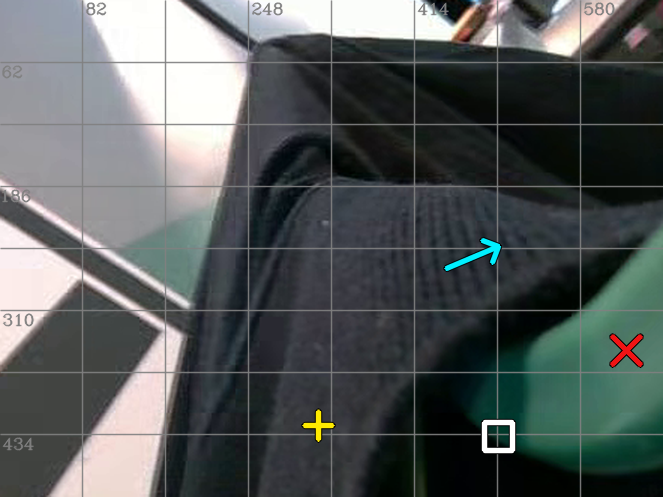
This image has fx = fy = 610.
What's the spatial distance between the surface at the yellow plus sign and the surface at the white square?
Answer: It's about 0.9 inches.
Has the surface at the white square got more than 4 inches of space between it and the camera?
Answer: No
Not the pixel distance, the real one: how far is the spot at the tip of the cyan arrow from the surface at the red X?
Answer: Around 0.8 inches, point to point.
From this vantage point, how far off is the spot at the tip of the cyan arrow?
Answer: Maybe 3.1 inches.
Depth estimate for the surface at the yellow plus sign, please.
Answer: Depth: 3.2 inches.
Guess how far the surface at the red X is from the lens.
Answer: About 2.5 inches.
